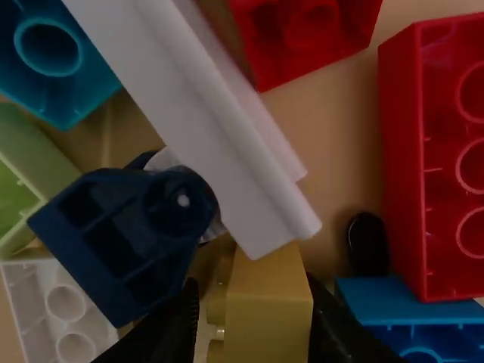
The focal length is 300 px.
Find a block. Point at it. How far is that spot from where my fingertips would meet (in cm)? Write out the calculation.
Where the fingertips would meet: pixel (249, 291), depth ≈ 9.5 cm
Block: pixel (431, 77), depth ≈ 6.9 cm
Forward = object depth − fingertip depth = 6.9 − 9.5 = -2.6 cm
Right of the fingertips ≈ 4.2 cm
Down from the fingertips ≈ -6.0 cm
Straight-line distance = √(forward² + right² + down²) = √((-2.6)² + 4.2² + (-6.0)²) = 7.8 cm
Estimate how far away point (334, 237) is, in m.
0.099
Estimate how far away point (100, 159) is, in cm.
9.7
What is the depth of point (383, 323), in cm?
7.2
